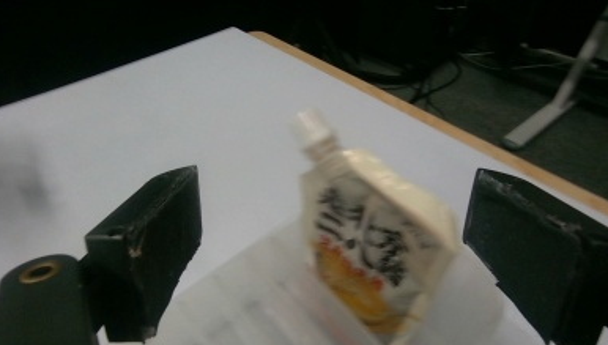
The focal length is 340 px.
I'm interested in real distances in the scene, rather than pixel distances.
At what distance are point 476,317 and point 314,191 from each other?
113mm

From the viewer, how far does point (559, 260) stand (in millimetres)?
66

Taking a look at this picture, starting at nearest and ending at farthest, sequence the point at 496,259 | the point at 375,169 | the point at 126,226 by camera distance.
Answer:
the point at 126,226, the point at 496,259, the point at 375,169

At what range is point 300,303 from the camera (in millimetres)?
235

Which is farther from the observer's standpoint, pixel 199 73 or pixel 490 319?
pixel 199 73

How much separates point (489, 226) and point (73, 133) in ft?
1.699

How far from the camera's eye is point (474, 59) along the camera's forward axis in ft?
6.028

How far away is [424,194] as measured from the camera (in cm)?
14.0

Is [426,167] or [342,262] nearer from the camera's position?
[342,262]

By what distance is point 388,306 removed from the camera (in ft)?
0.612

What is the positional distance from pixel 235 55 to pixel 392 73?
4.232 feet

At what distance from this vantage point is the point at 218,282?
0.779 ft

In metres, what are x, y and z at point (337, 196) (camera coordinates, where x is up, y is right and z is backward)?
(-0.012, 0.018, -0.179)

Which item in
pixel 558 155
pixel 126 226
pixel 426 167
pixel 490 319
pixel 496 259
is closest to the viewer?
pixel 126 226

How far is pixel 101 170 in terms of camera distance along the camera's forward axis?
39.8 cm

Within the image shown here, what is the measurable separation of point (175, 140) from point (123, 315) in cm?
39.3

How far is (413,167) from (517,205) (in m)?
0.308

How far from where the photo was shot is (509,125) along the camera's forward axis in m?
1.444

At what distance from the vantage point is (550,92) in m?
1.599

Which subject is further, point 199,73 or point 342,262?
point 199,73

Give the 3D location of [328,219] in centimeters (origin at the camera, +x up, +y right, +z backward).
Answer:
(-2.7, 1.4, -19.6)

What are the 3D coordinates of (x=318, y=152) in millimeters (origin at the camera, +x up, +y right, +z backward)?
(10, 7, -165)

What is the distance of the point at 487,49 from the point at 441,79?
1.300 feet
